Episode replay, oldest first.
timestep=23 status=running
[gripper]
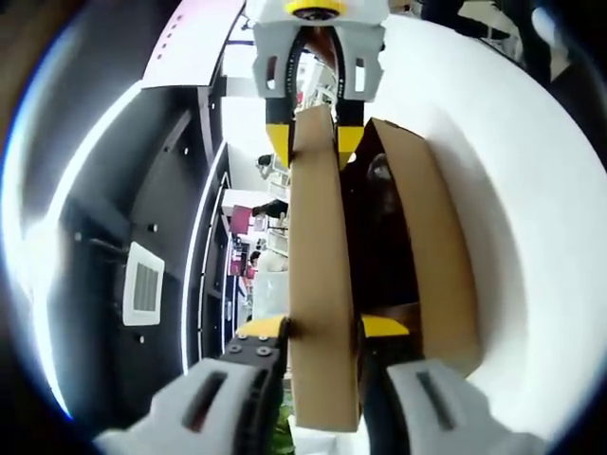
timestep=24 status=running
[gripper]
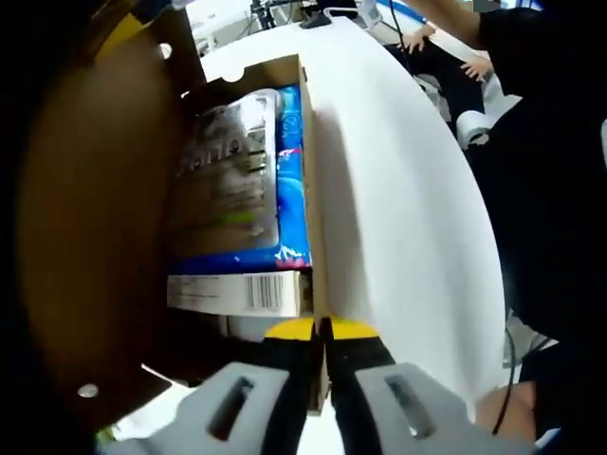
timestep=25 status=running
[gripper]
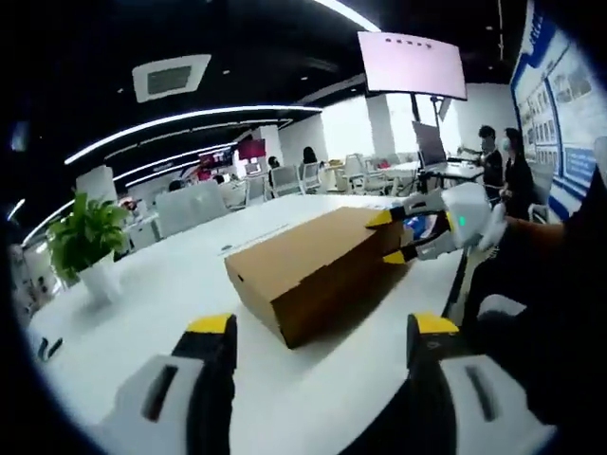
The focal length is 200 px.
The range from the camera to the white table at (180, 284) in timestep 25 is 40cm.
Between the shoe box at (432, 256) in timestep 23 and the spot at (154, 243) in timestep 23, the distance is 340cm.
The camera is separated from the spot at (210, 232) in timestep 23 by 469cm.
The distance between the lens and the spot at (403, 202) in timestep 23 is 15cm.
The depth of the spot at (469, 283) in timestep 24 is 15cm.
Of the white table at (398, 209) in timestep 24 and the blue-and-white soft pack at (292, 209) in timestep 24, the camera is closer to the blue-and-white soft pack.
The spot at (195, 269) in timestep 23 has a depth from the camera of 397cm.
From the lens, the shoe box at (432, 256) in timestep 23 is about 14cm away.
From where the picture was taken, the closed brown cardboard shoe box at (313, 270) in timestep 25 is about 23cm away.
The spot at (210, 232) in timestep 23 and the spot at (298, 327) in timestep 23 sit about 534cm from each other.
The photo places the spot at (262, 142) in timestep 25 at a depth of 364cm.
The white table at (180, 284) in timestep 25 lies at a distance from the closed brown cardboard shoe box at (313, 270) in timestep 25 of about 39cm.
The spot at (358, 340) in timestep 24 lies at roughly 8cm from the camera.
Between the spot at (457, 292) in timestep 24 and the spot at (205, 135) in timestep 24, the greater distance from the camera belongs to the spot at (205, 135) in timestep 24.
